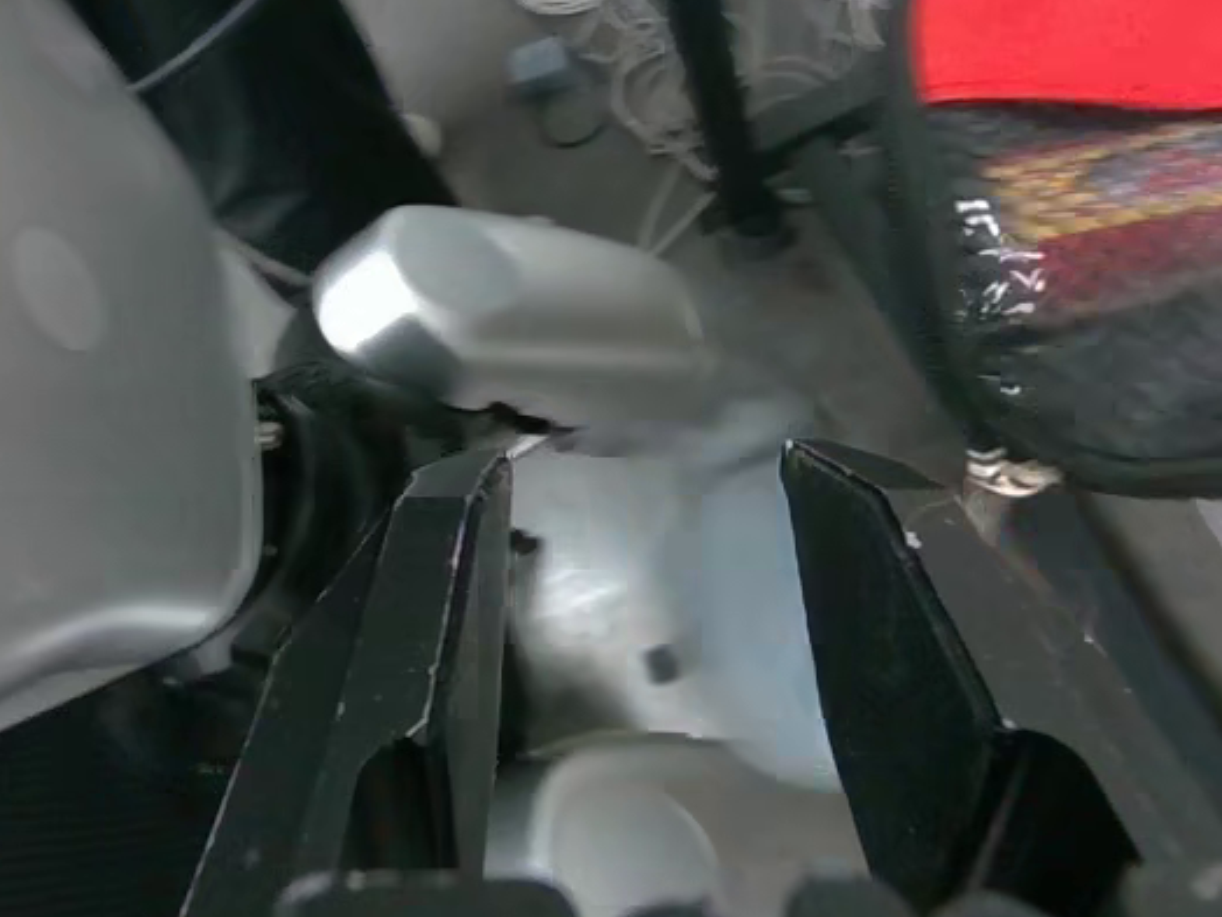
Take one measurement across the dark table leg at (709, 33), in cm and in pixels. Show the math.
Actual size ≈ 6.2 cm
Endpoints: (674, 43), (731, 28)
Size in the image = √((731 - 674)² + (43 - 28)²) = 59 px
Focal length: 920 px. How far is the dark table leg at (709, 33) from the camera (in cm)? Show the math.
Depth = focal length × actual size / size in the image = 920 × 6.2 / 59 = 96.7 cm
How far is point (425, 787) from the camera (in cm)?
6.2
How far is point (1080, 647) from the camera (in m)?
0.065
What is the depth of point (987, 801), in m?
0.062
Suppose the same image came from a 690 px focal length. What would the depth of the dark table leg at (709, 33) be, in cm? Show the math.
Depth = focal length × actual size / size in the image = 690 × 6.2 / 59 = 72.5 cm
